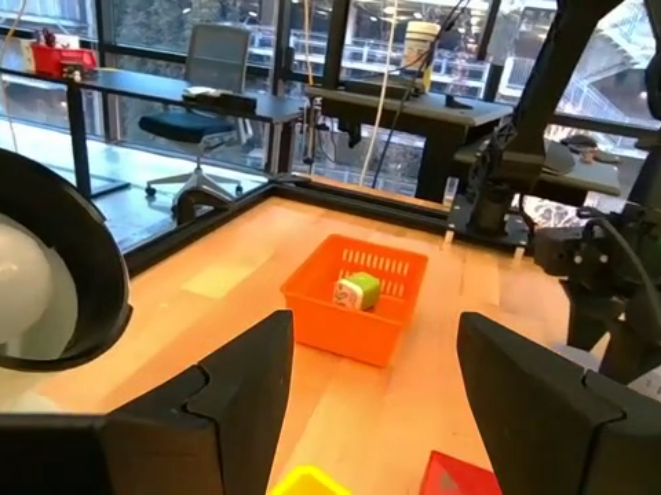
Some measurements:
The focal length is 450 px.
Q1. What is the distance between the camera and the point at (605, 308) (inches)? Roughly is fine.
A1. 14 inches

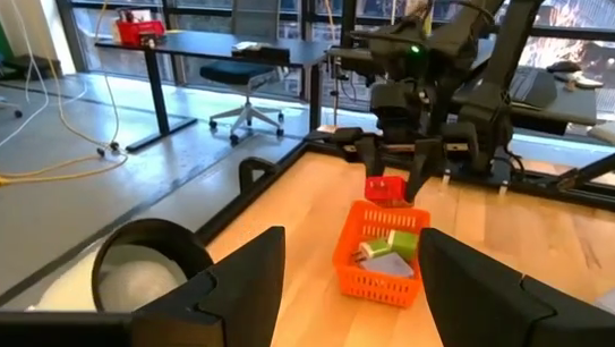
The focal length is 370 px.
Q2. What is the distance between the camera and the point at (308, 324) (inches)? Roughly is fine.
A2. 17 inches

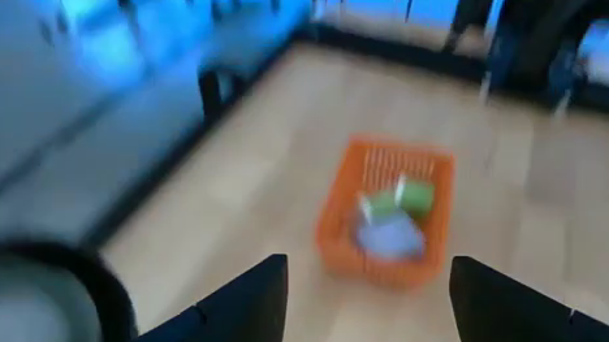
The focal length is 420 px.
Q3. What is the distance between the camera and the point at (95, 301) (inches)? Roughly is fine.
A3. 11 inches

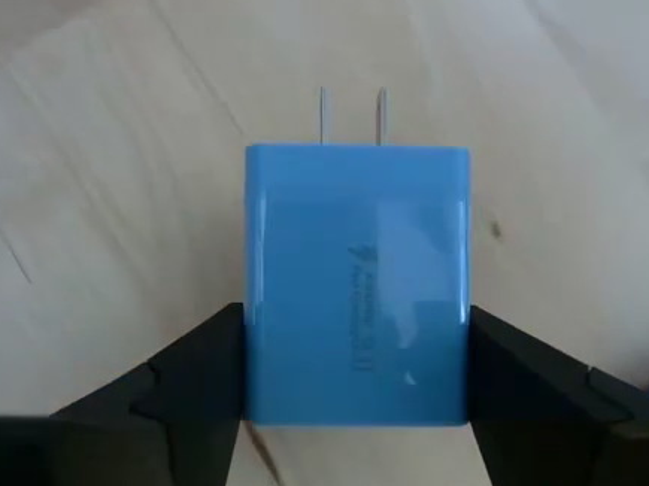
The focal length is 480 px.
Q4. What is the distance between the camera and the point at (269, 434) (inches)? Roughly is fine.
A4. 5 inches

